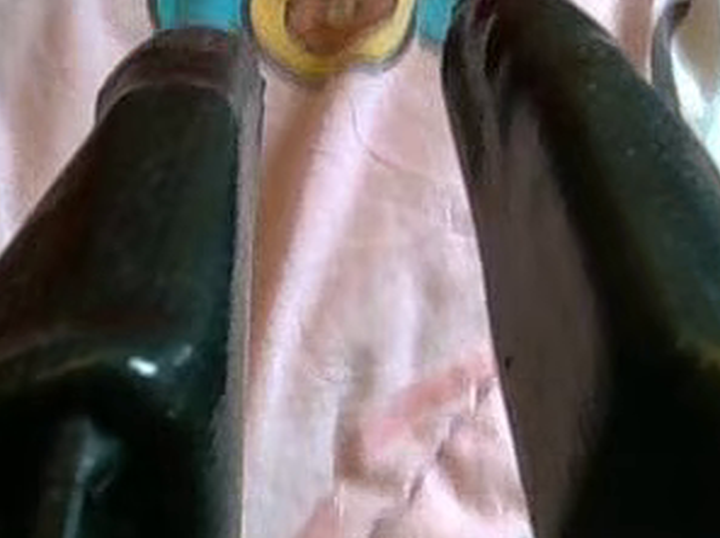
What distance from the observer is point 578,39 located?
0.08 m

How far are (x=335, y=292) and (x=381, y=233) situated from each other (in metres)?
0.03

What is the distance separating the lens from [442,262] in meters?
0.34

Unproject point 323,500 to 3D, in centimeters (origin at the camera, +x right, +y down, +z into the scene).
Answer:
(-1.2, 7.2, 31.0)

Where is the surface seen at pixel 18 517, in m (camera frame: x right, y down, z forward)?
(-0.026, 0.018, 0.072)

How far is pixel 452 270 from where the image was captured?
340mm

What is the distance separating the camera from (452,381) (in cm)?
33.4

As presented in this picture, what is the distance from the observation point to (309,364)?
1.034ft

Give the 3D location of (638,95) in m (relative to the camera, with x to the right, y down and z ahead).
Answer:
(0.023, -0.014, 0.078)

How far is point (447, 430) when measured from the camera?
329mm

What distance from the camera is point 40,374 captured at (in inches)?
2.76

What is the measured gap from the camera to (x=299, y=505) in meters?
0.31

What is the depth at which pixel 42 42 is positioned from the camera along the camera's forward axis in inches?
12.96
